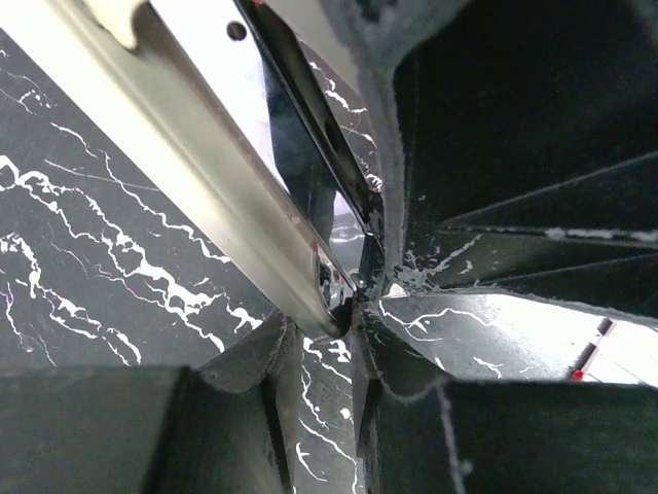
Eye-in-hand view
the surface at (484, 140) / the surface at (463, 278) distance (mm) = 45
the surface at (138, 379) distance from viewpoint (mm) = 34
the surface at (484, 140) z-depth (mm) = 52
depth at the surface at (525, 255) (mm) = 74
camera depth of the surface at (463, 278) (mm) = 91
range the surface at (138, 379) to the surface at (525, 255) (mm) = 67
